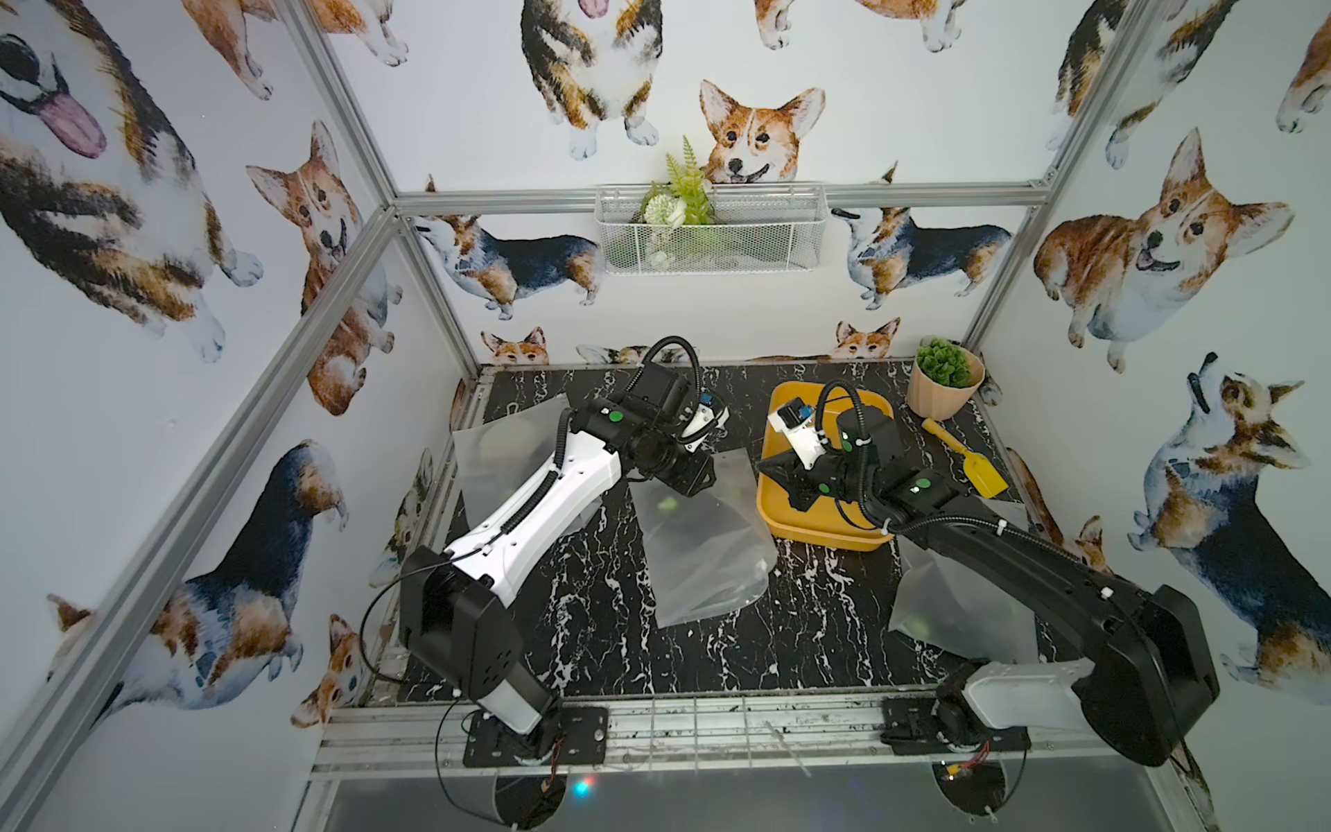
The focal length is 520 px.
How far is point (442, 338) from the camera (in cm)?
115.3
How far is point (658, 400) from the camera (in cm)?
62.4
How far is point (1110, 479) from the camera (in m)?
0.792
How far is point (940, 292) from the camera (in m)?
1.141
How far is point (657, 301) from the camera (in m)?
1.146
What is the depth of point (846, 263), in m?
1.094
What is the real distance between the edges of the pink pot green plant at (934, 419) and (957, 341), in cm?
17.1
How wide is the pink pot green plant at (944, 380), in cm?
13.1
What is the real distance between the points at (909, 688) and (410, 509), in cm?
94.4
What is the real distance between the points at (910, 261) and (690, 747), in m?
0.981
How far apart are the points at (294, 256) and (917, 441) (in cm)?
113.7
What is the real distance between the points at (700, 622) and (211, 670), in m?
0.618
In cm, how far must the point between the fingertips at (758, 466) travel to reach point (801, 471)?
10.6
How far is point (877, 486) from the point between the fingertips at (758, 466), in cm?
21.9
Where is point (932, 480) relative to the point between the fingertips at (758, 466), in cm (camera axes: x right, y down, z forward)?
18.0, -0.4, -19.6
